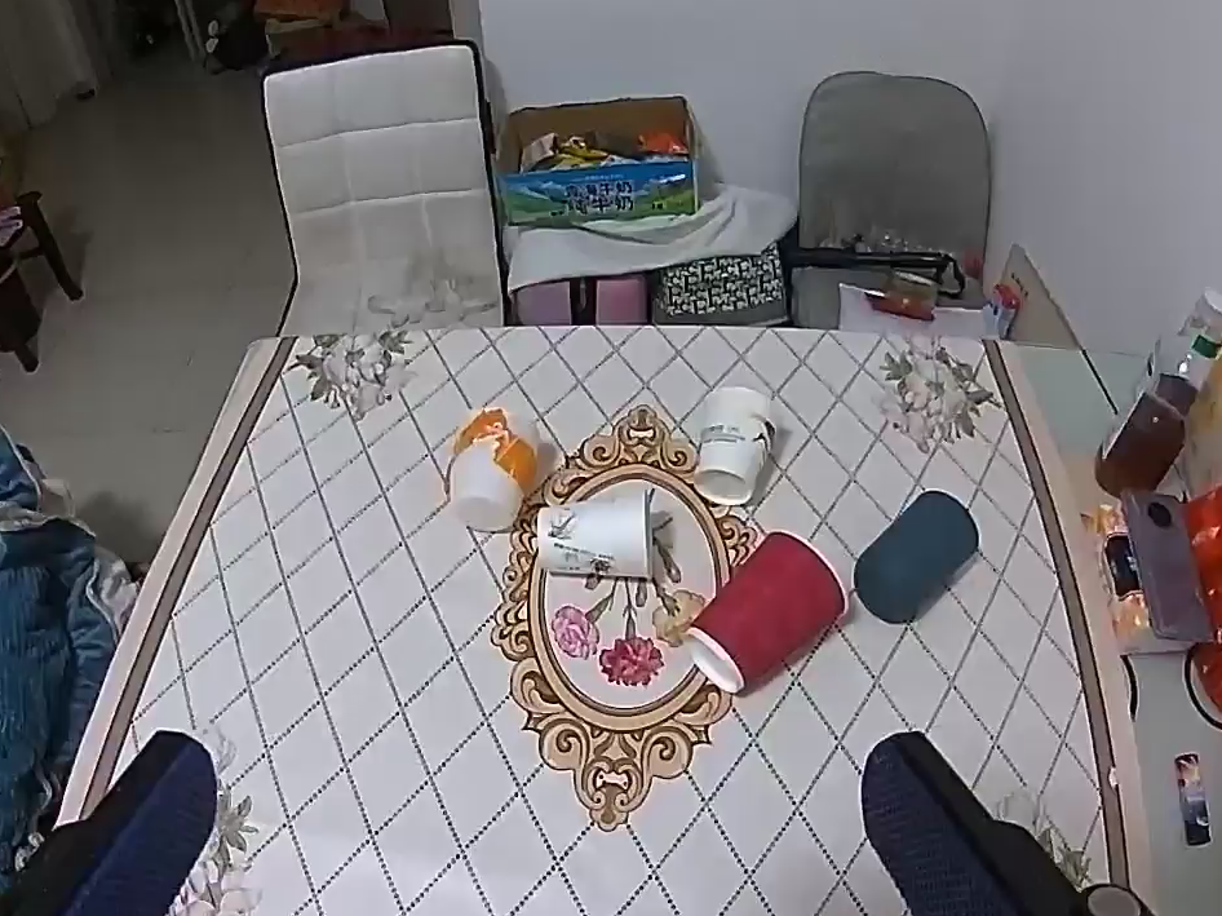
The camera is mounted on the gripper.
Query: In a left-right mirrored copy of the photo, which side of the small white cup at (733, 439) is the orange-and-white cup at (496, 458) on, left or right?
Result: Right
Query: If the arm picks up objects in order from the right of the image to the left, which does it grab first, the orange-and-white cup at (496, 458) or the red ribbed paper cup at (783, 597)?
Result: The red ribbed paper cup
